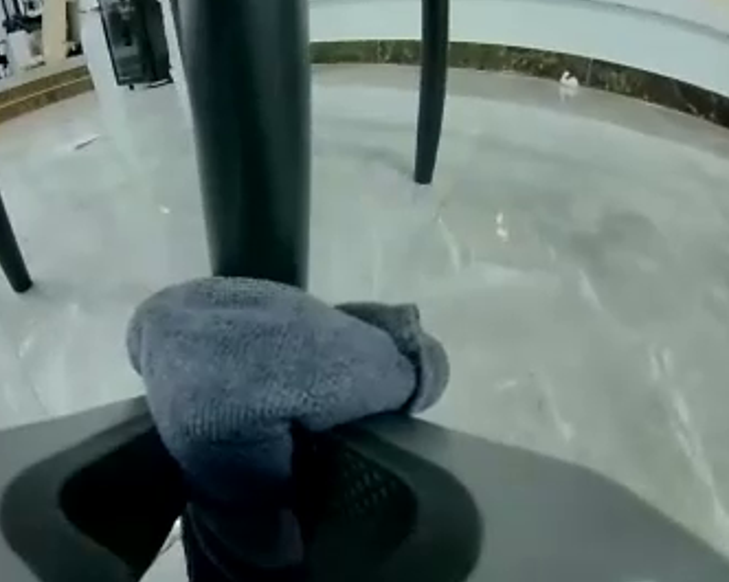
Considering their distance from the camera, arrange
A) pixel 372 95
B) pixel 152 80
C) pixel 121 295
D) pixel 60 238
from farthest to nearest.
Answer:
pixel 152 80 → pixel 372 95 → pixel 60 238 → pixel 121 295

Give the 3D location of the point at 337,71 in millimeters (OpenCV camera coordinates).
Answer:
(-60, -820, 1105)

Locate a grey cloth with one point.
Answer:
[268, 359]

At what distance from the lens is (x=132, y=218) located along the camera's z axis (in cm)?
33.0

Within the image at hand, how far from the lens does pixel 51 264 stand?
25.8 cm

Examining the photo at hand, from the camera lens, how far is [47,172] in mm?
447

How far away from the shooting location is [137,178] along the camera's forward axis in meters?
0.41

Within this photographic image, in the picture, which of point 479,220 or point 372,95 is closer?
point 479,220

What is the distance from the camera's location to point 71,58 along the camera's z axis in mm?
1611

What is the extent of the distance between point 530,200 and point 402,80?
774 millimetres

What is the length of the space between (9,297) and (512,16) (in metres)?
1.51

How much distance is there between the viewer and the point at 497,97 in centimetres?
77.8

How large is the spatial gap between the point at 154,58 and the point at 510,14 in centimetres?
151.0

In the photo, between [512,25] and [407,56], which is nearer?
[512,25]

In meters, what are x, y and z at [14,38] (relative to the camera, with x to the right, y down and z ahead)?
(-3.492, -2.632, 1.556)

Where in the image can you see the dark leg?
(236, 9)

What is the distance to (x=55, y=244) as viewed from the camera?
0.925ft

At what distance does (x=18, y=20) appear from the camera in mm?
1574

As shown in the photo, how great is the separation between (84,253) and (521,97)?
998 millimetres
